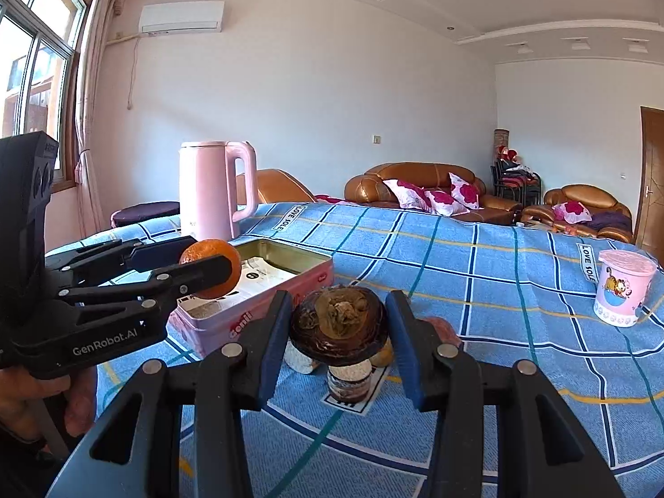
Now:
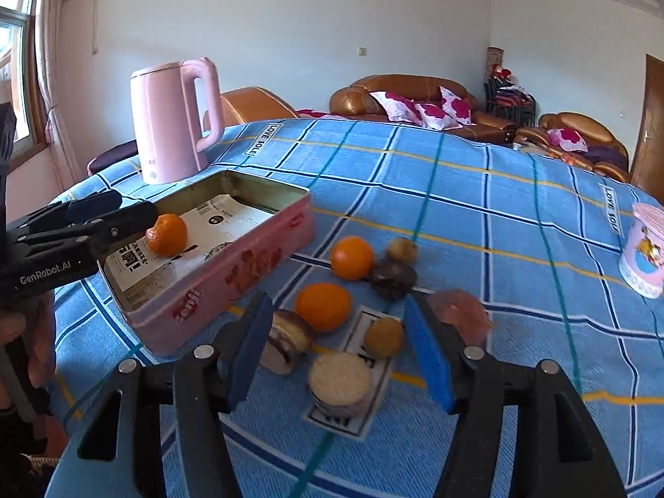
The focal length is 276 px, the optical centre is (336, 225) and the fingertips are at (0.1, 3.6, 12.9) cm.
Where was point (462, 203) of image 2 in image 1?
[451, 271]
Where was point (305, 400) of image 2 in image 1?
[323, 390]
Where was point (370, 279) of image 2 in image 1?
[377, 320]
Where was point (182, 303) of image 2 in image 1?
[237, 321]
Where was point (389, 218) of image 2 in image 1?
[391, 282]
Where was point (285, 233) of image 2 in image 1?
[314, 284]
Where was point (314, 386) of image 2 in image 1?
[329, 380]
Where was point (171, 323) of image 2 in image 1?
[226, 336]
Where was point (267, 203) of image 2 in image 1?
[294, 267]
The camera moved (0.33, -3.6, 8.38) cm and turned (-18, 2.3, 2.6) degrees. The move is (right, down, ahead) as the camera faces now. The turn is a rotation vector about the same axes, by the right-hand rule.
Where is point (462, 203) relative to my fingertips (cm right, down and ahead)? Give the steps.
Same point in image 1: (451, 271)
Lens distortion: too large to triangulate
Depth by eye ≈ 31.7 cm
Right of the camera ≈ 15.6 cm
Down from the camera ≈ -2.8 cm
Offset = (right, down, depth) - fingertips = (15.6, -2.8, 31.7) - (0.1, 3.6, 12.9) = (15.5, -6.4, 18.8) cm
Would closing now pinch that exact spot? no
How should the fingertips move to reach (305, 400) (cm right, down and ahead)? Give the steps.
Same point in image 1: (323, 390)
Lens distortion: noticeable, but triangulation still works here
Without the rotation = (323, 390) rotated by (18, -2.3, -2.6) degrees = (319, 289)
Parallax in y = 289 - 400 = -111 px
Pixels from centre = 289 - 225 = 64 px
Depth = (focal length × move down - pixels from centre × move ahead) / parallax = (276 × (-3.6) - 64 × 8.38) / (-111) = (-993.6 - 536.32) / (-111) = -1529.92 / (-111) = 13.8 cm
Right of the camera ≈ -1.8 cm
Down from the camera ≈ 10.3 cm
Offset = (right, down, depth) - fingertips = (-1.8, 10.3, 13.8) - (0.1, 3.6, 12.9) = (-1.9, 6.7, 0.9) cm
Would closing now pinch that exact spot? no
